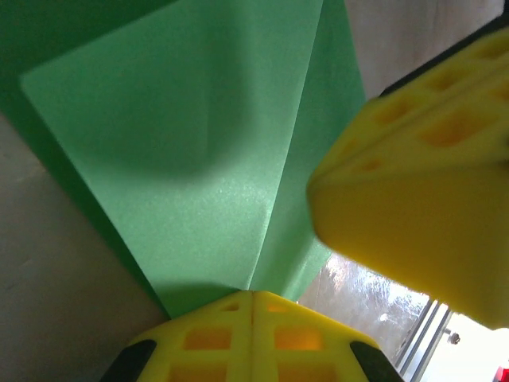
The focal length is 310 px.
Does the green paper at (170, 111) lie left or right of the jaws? Should be left.
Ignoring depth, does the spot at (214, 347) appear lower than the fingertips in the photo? Yes.
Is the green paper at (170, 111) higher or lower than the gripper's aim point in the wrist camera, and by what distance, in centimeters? Should be 5.8 cm up.
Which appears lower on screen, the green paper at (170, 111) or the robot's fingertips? In the shot, the robot's fingertips appear lower than the green paper at (170, 111).
